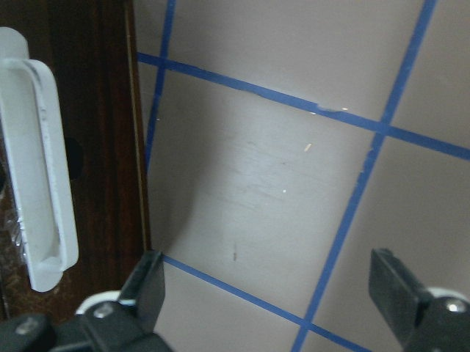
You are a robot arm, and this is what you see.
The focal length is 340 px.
1. What horizontal-and-vertical displacement aligns the gripper with the white handle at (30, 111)?
16.7 cm left and 6.4 cm up
2. Along the approach direction, how far is the white handle past the fingertips?
Roughly 10.2 cm
